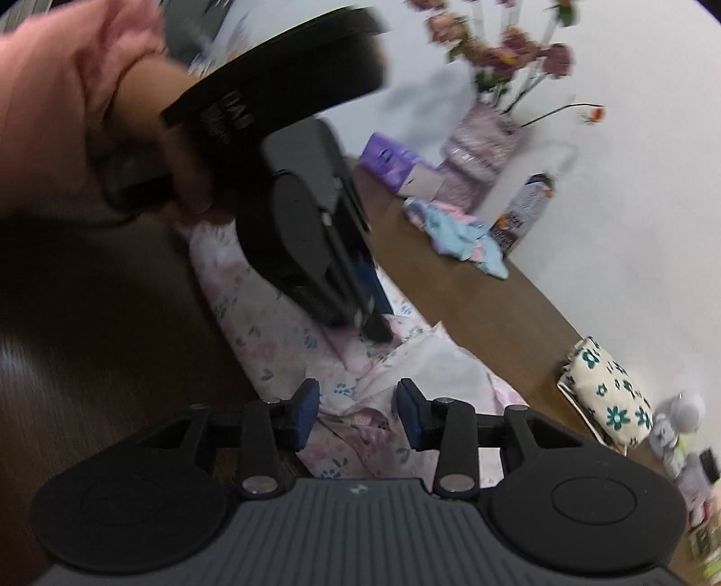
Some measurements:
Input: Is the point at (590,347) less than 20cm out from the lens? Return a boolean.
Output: False
